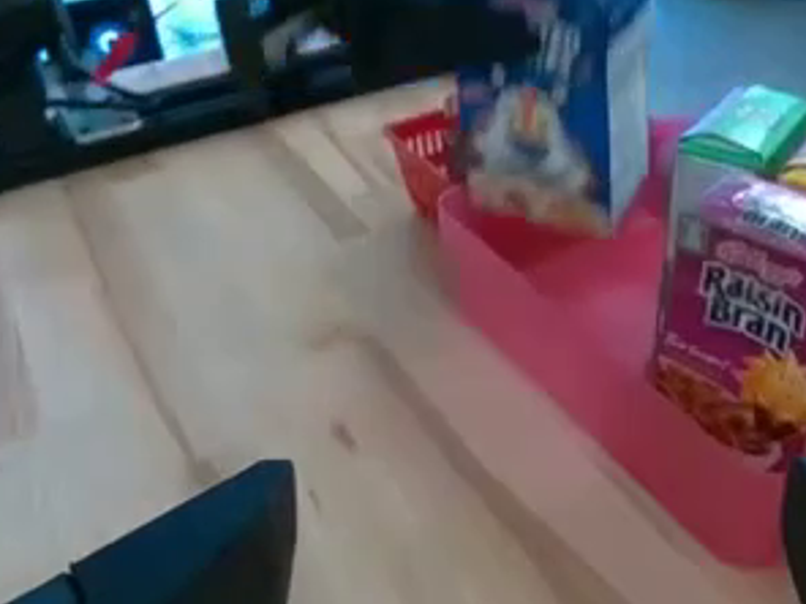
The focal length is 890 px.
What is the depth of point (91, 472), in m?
0.424
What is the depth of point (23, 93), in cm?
62.8
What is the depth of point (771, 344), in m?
0.356
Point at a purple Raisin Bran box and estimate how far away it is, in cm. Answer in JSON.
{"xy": [782, 251], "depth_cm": 33.3}
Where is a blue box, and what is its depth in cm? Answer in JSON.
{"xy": [551, 110], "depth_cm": 36.2}
